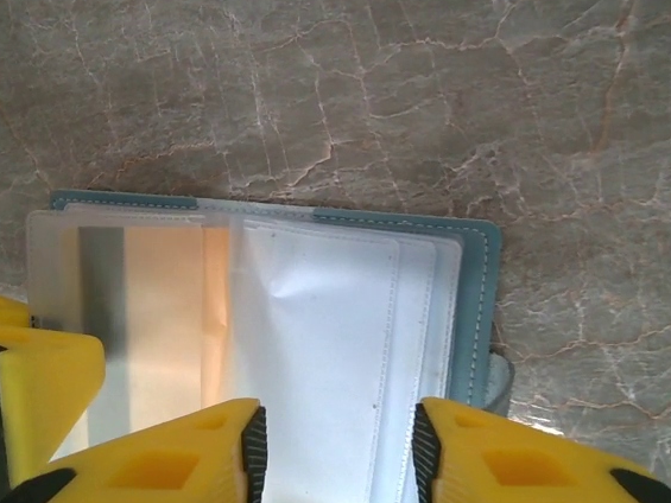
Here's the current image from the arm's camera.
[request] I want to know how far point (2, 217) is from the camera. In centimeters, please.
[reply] about 18.6 cm
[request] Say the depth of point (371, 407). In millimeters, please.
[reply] about 148 mm
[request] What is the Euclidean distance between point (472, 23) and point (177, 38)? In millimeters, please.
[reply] about 96 mm
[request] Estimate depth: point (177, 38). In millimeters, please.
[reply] about 155 mm
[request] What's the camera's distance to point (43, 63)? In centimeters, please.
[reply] about 17.0 cm
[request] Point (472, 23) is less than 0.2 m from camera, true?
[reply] yes
